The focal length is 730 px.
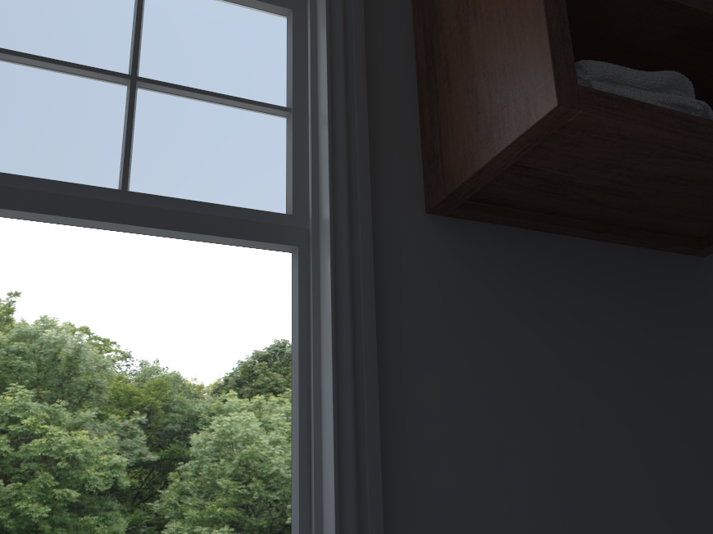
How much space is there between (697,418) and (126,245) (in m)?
13.9

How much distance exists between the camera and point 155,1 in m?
3.16

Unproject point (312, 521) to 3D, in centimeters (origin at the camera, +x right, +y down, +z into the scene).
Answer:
(-6, 36, 101)

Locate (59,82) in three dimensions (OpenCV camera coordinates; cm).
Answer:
(-116, -72, 290)

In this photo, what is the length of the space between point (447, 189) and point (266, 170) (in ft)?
6.46

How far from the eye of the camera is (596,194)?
1.22 m

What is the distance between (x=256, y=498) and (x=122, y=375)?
3279 mm

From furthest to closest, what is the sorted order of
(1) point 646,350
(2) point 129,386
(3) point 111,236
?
(3) point 111,236 > (2) point 129,386 > (1) point 646,350

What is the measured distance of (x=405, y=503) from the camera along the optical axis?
1.04m

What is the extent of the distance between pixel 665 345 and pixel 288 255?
13692 mm

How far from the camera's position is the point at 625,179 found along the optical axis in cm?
117

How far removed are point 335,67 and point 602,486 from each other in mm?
828

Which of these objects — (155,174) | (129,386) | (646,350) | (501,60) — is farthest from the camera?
(129,386)

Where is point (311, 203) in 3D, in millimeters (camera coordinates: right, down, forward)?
(-72, -102, 1174)

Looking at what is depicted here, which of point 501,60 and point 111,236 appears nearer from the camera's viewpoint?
point 501,60

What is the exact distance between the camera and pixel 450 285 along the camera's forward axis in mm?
1200

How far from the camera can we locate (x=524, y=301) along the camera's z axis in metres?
1.25

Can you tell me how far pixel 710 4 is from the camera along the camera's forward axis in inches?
46.2

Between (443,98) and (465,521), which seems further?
(443,98)

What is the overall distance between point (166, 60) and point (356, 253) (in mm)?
2277

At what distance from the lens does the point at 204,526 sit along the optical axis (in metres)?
12.4

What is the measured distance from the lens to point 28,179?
105cm

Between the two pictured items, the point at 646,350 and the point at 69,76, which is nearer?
the point at 646,350
